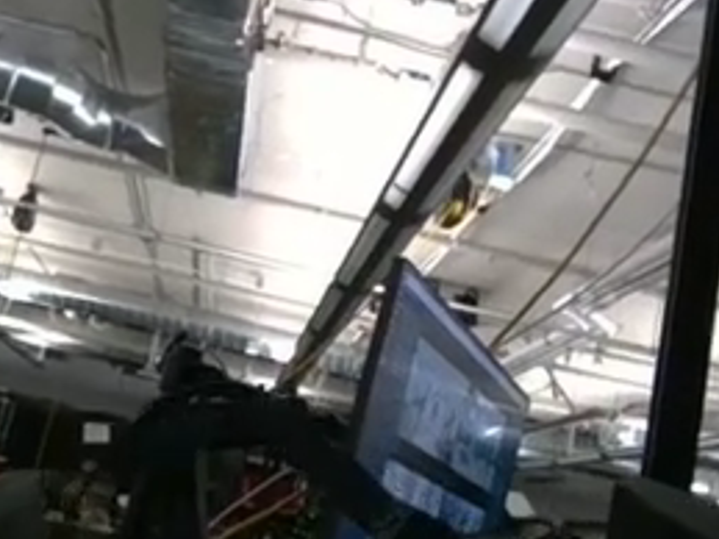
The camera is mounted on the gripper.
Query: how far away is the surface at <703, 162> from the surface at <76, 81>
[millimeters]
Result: Best guess: 2731 mm.
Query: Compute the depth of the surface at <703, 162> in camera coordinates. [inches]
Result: 30.9 in or so.
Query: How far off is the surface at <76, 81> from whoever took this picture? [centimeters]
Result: I'd estimate 313.0 cm.
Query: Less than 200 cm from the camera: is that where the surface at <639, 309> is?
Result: No
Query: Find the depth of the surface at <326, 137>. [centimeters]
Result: 342.4 cm or so.
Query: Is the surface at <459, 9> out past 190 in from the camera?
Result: No
